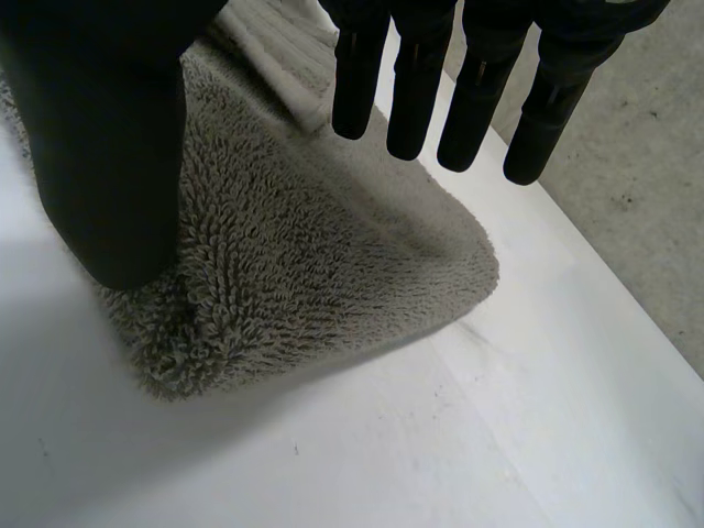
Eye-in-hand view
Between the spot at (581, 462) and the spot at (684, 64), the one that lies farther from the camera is the spot at (684, 64).
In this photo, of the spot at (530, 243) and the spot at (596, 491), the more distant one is the spot at (530, 243).
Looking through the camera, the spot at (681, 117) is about 57 cm away.
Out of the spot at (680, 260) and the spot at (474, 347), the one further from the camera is the spot at (680, 260).
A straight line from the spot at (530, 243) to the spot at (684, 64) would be 38 cm long.
